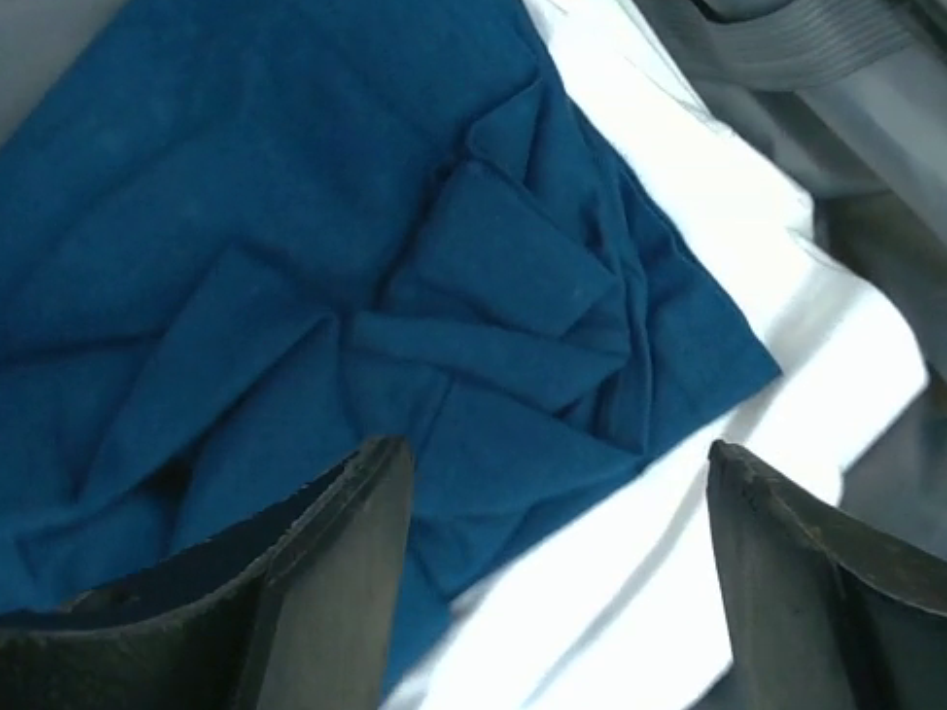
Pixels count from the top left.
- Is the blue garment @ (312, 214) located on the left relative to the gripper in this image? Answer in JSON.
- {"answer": true}
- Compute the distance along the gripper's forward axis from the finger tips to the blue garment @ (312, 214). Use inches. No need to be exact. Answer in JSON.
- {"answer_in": 3}
